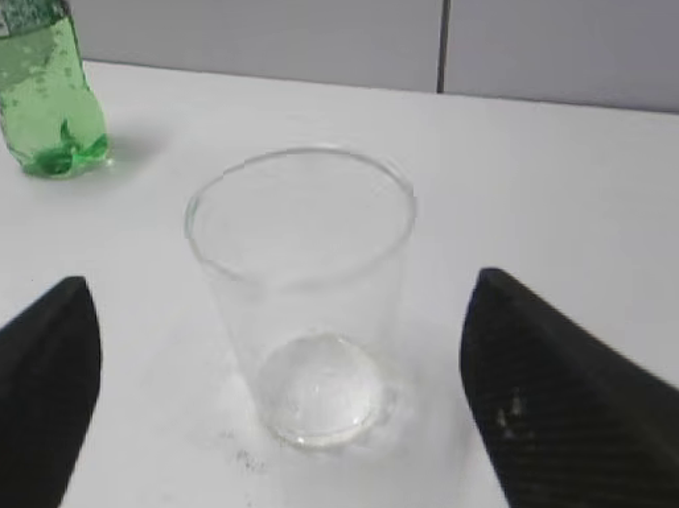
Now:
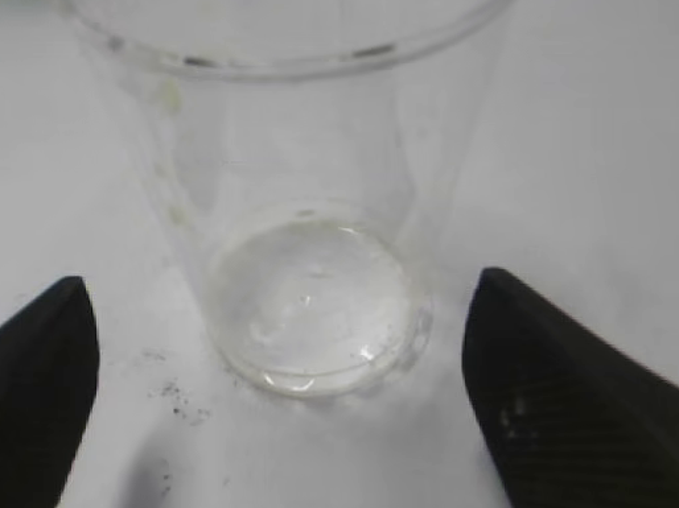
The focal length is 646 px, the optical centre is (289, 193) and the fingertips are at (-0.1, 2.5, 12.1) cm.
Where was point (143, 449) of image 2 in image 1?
[231, 492]
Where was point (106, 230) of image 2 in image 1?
[181, 354]
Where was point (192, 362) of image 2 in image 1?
[252, 435]
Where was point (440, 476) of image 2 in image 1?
[413, 487]
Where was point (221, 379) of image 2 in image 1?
[272, 443]
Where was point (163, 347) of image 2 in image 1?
[231, 429]
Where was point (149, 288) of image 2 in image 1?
[217, 391]
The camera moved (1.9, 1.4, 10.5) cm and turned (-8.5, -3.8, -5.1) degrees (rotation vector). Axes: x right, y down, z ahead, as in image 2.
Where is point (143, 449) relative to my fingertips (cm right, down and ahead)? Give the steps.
Same point in image 1: (231, 492)
Lens distortion: small
Corrected for the turn = (231, 492) rotated by (8.5, 3.8, 5.1) degrees = (255, 377)
Parallax in x = 255 - 143 = 112 px
Pixels from centre = 255 - 289 = -34 px
Depth = (focal length * move right - pixels from centre * move ahead) / parallax = (646 * 1.9 - (-34) * 10.5) / 112 = (1227.4 - (-357)) / 112 = 1584.4 / 112 = 14.1 cm
Right of the camera = (x - centre x) * depth / focal length = (143 - 289) * 14.1 / 646 = -3.2 cm
Down from the camera = (y - centre y) * depth / focal length = (449 - 193) * 14.1 / 646 = 5.6 cm
Offset = (right, down, depth) - fingertips = (-3.2, 5.6, 14.1) - (-0.1, 2.5, 12.1) = (-3.1, 3.1, 2.0) cm
Would the fingertips close on that exact spot? no
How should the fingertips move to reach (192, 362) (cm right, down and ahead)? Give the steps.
Same point in image 1: (252, 435)
Lens distortion: small
Corrected for the turn = (252, 435) rotated by (8.5, 3.8, 5.1) degrees = (279, 328)
Parallax in x = 279 - 192 = 87 px
Pixels from centre = 279 - 289 = -10 px
Depth = (focal length * move right - pixels from centre * move ahead) / parallax = (646 * 1.9 - (-10) * 10.5) / 87 = (1227.4 - (-105)) / 87 = 1332.4 / 87 = 15.3 cm
Right of the camera = (x - centre x) * depth / focal length = (192 - 289) * 15.3 / 646 = -2.3 cm
Down from the camera = (y - centre y) * depth / focal length = (362 - 193) * 15.3 / 646 = 4.0 cm
Offset = (right, down, depth) - fingertips = (-2.3, 4.0, 15.3) - (-0.1, 2.5, 12.1) = (-2.2, 1.5, 3.2) cm
Would the fingertips close on that exact spot? no
